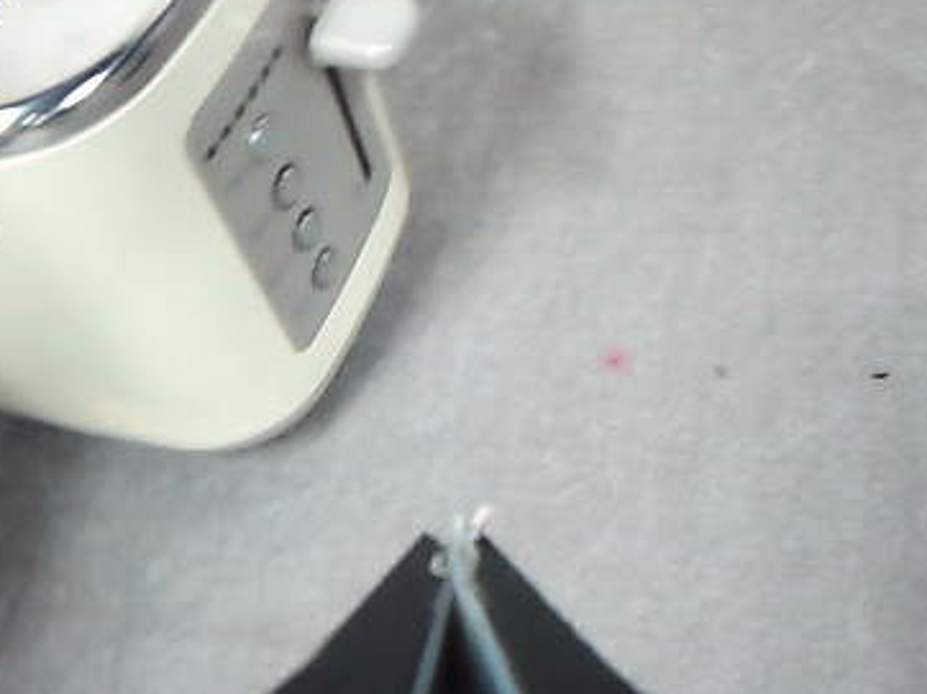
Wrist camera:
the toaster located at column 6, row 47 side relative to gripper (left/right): Left.
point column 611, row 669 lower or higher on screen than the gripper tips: Lower.
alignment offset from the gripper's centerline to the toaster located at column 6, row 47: 11.0 cm left, then 3.6 cm up.
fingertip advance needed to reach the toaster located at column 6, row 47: 16.5 cm.
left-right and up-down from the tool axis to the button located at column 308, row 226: 5.0 cm left, then 2.6 cm down.
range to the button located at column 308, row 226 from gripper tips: 23.5 cm.
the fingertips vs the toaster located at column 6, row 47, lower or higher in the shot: Lower.
